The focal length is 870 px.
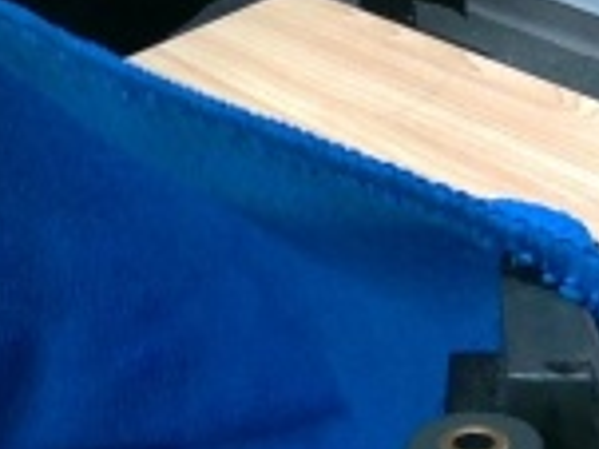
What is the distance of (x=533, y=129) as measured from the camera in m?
0.517

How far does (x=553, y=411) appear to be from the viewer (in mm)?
74

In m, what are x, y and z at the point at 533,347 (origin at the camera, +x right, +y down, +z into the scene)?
(0.022, 0.012, 0.079)

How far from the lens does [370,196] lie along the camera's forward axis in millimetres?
116

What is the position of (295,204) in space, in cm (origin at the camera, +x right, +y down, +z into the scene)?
(0.0, -0.3, 13.9)

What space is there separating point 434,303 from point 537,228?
1.55 inches

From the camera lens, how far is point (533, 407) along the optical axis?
0.245 feet

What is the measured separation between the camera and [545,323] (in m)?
0.084

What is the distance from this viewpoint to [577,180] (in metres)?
0.469

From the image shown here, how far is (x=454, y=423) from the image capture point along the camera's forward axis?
0.071 metres

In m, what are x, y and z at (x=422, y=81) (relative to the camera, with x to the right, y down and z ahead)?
(0.084, -0.097, 0.584)

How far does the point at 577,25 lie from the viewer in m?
1.774

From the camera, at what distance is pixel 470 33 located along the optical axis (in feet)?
6.217
